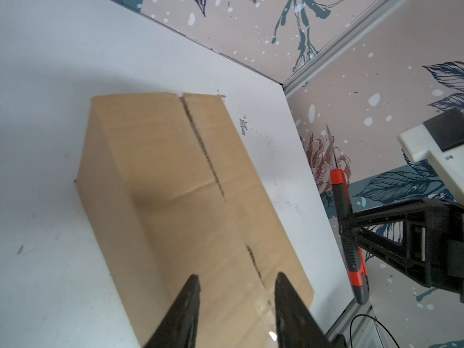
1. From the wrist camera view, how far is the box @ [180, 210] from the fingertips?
roughly 2.7 inches
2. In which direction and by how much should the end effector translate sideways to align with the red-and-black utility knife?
5.0 inches to the right
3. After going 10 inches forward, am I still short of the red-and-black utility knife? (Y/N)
N
